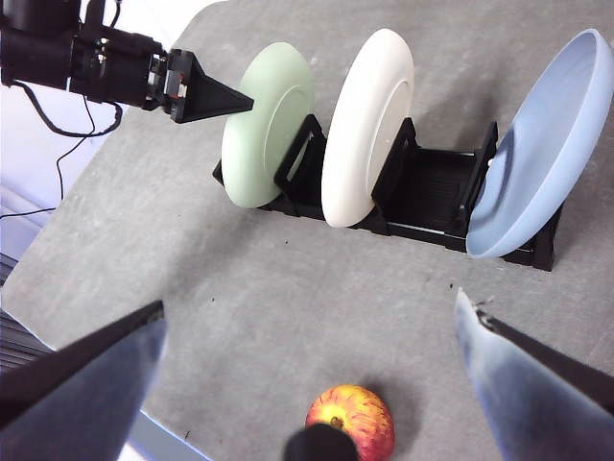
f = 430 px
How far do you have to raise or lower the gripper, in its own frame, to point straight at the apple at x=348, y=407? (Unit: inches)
The up/down move of the end effector in its own frame that lines it up with the apple at x=348, y=407 is 7.6 in down.
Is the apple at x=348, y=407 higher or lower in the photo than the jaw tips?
In the photo, the apple at x=348, y=407 appears lower than the jaw tips.
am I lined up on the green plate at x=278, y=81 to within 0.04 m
No
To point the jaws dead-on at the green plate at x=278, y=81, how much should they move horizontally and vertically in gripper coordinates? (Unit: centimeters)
Go 3.7 cm to the left and 5.3 cm up.
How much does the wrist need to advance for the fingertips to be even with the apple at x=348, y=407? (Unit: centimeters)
About 16.4 cm.
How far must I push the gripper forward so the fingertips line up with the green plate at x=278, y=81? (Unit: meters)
Estimated 0.366 m.
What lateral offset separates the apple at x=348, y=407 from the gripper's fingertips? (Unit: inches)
Just about 1.1 in to the right.
